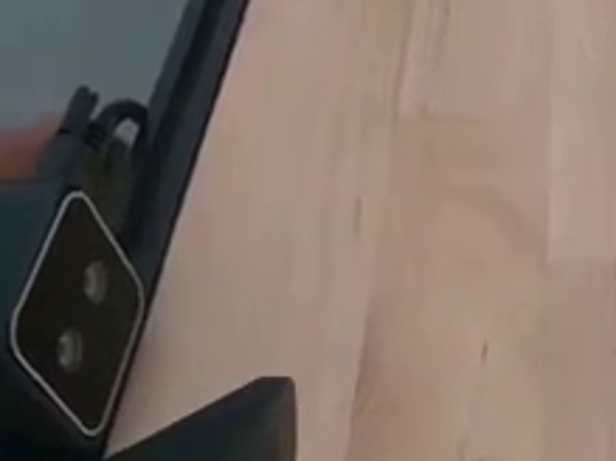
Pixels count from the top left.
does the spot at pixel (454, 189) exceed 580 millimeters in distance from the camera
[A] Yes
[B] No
B
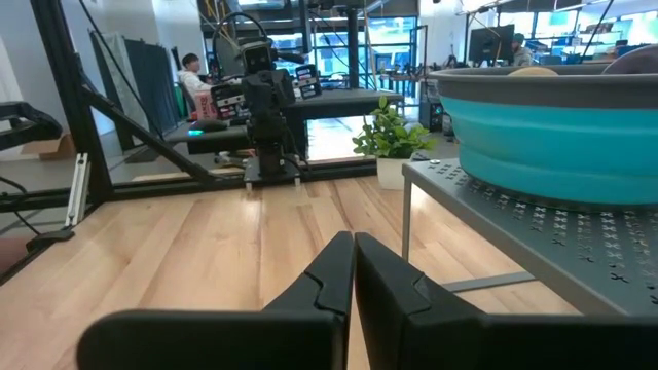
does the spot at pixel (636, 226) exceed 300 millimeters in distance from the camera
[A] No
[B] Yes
A
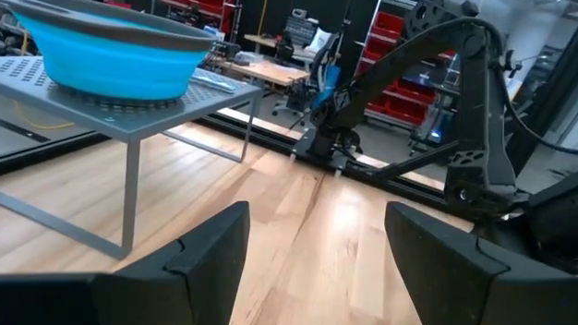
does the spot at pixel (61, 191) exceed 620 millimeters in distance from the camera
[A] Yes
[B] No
B
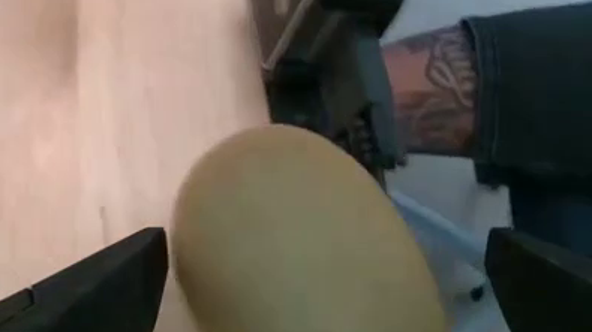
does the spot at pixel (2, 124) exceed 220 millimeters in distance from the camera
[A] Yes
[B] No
B
